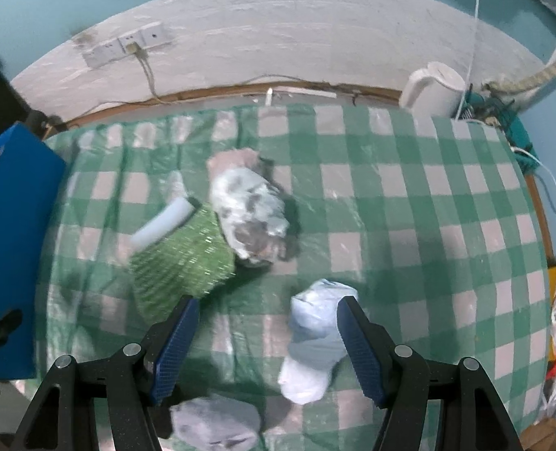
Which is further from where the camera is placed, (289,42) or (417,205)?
(289,42)

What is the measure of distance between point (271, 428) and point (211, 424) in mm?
64

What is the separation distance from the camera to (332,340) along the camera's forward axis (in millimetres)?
153

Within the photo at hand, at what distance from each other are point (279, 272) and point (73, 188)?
0.846ft

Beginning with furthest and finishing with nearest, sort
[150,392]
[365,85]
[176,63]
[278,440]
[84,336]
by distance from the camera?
1. [365,85]
2. [176,63]
3. [84,336]
4. [278,440]
5. [150,392]

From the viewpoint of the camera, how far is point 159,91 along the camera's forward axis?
2.480 ft

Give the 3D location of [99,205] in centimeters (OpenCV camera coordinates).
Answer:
(-19.4, -2.4, 22.5)

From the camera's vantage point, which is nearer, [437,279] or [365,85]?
[437,279]

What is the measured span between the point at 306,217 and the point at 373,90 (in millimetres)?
739

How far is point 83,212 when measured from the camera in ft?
0.72

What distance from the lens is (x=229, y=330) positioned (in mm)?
194

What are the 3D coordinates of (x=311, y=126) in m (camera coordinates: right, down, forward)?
(0.035, -0.102, 0.245)

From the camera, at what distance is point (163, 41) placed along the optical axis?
558 mm

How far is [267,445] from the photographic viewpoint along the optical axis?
145mm

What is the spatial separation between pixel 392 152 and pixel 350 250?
0.12 metres

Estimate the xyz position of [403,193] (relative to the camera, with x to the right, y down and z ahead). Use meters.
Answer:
(0.126, -0.033, 0.231)

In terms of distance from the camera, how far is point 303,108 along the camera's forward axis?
0.807 ft

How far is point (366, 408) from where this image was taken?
6.34 inches

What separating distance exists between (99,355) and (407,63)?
37.79 inches

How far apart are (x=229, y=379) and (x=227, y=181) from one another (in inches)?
6.35

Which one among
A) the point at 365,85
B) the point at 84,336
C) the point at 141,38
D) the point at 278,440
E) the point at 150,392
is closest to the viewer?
the point at 150,392

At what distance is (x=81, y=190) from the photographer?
0.23 m
